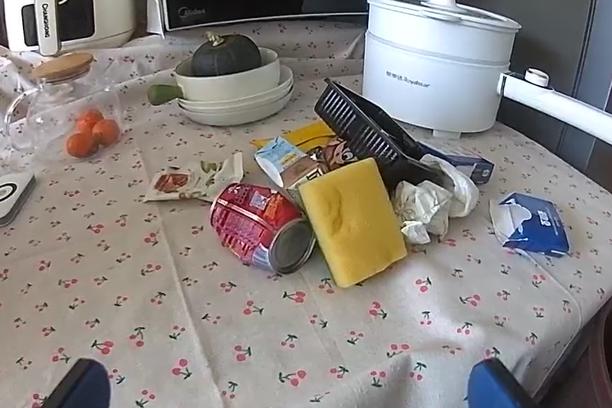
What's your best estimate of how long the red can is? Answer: Around 4 inches.
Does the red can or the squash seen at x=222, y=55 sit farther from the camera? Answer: The squash.
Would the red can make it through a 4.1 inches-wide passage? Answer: Yes.
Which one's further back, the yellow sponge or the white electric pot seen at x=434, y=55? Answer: The white electric pot.
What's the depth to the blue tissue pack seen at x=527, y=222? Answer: Around 14 inches.
